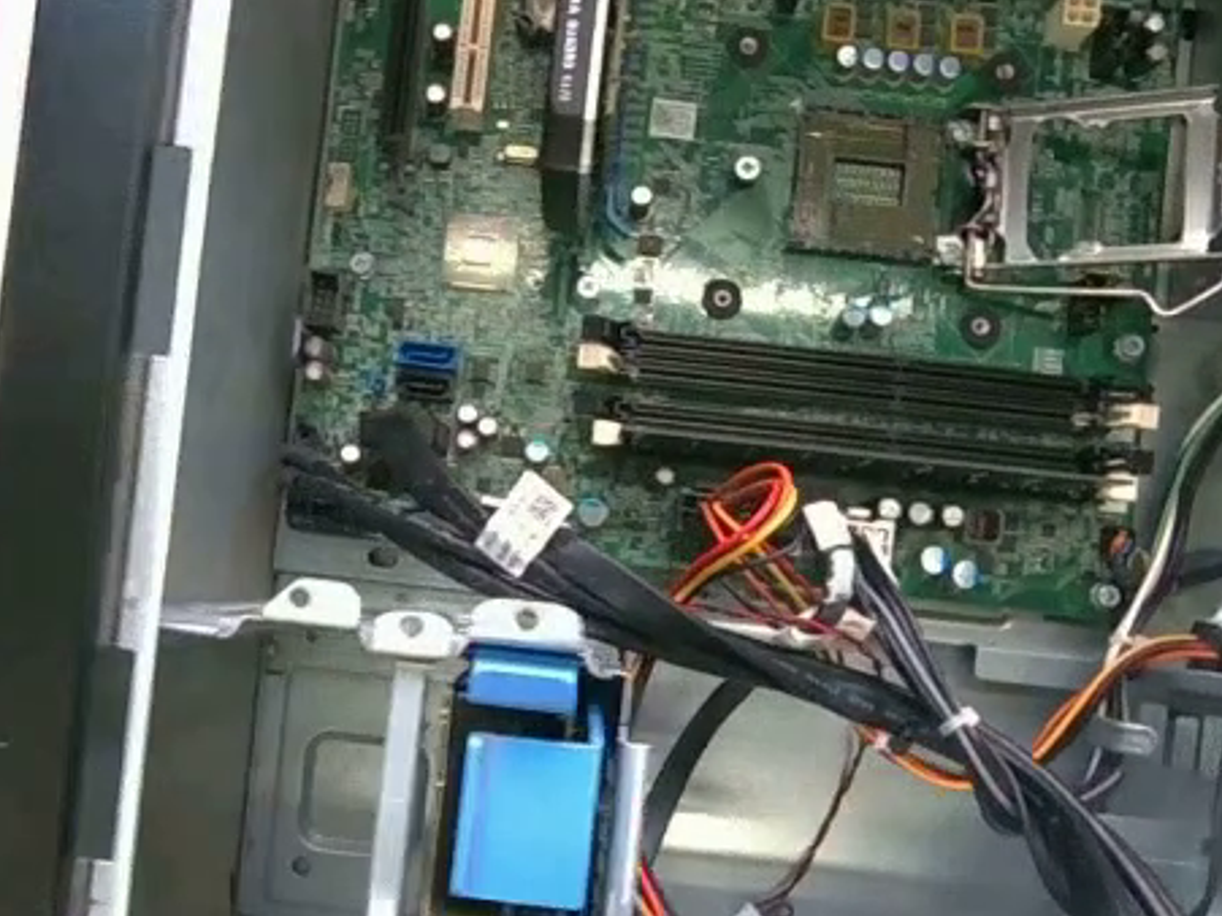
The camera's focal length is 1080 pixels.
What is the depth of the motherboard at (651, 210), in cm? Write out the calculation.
True size: about 22.9 cm
Endpoints: (321, 174), (1145, 266)
Apparent size = sqrt((1145 - 321)^2 + (266 - 174)^2) = 829 px
Depth = focal length * true size / apparent size = 1080 * 22.9 / 829 = 29.8 cm
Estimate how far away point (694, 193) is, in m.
0.31
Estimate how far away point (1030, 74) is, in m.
0.31
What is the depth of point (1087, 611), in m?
0.31
